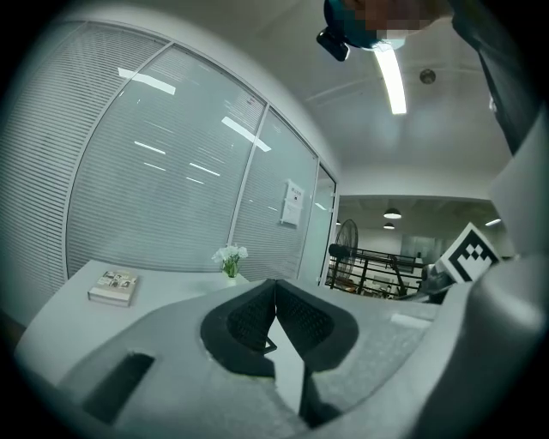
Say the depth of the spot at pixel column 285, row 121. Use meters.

1.30 m.

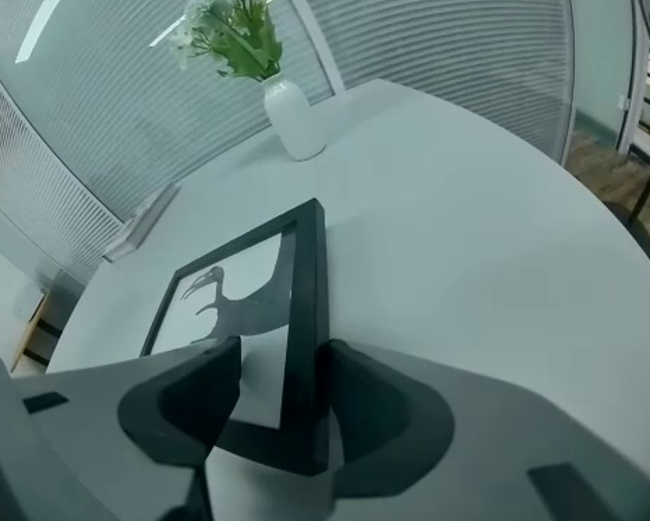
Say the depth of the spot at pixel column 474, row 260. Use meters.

0.13 m.

